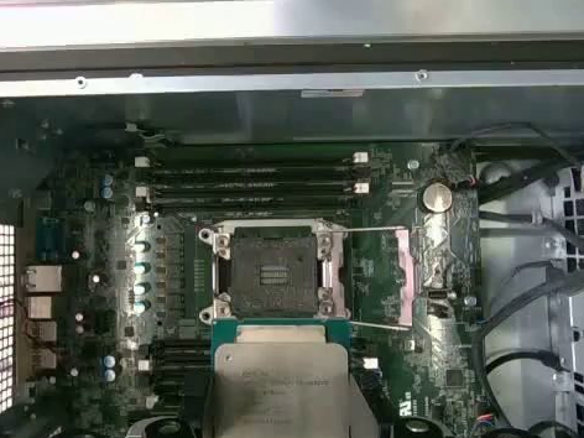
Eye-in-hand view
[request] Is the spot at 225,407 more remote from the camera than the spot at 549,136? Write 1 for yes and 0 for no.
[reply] 0
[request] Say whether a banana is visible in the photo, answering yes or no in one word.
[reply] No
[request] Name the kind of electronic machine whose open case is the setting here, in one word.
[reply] Computer
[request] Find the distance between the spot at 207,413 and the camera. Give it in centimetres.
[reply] 14.0
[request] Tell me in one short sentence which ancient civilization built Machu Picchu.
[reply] The Inca built Machu Picchu.
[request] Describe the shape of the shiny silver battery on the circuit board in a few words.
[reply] Round and flat, like a coin
